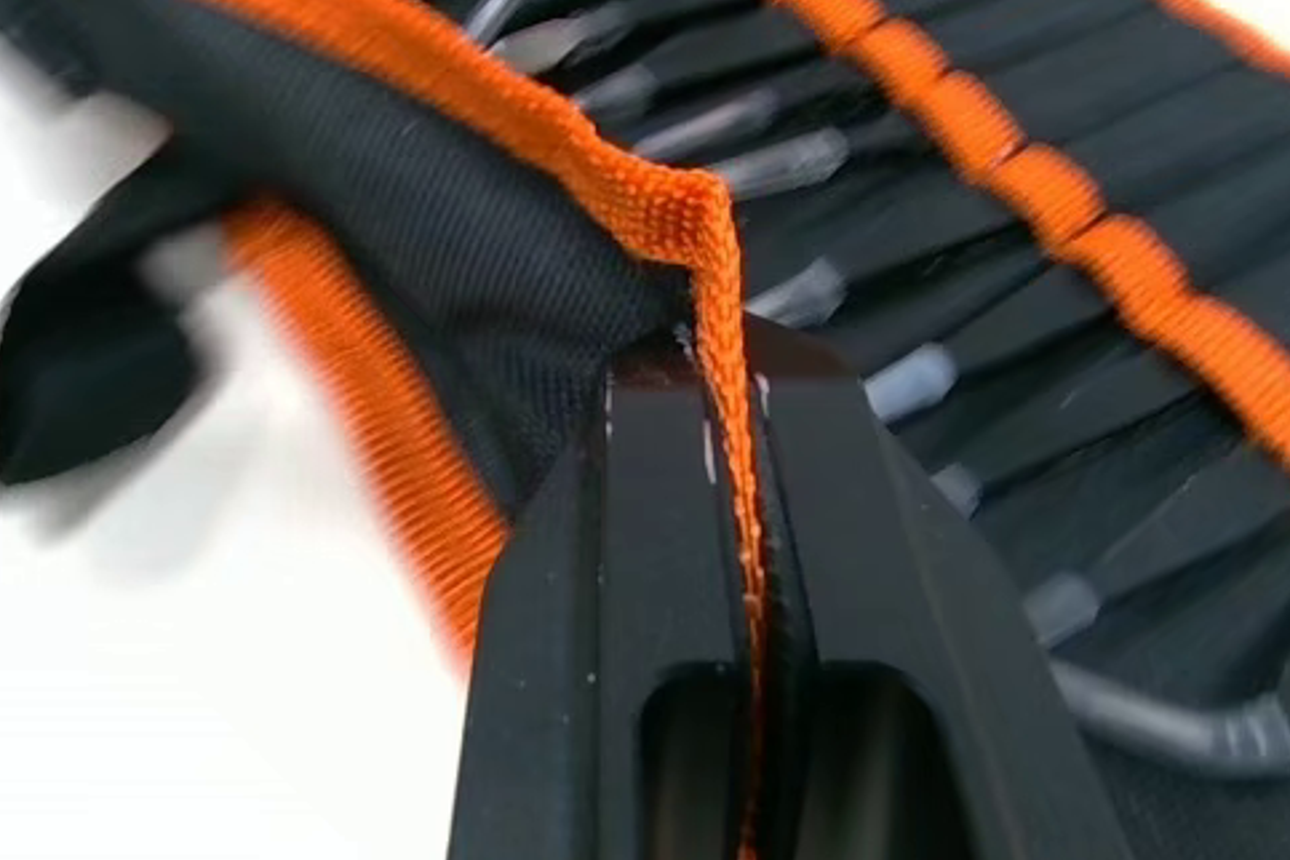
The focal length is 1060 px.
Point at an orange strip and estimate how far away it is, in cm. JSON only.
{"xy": [450, 532], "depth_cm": 11.4}
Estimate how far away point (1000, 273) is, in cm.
15.8
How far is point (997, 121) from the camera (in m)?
0.170
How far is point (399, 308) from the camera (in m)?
0.122
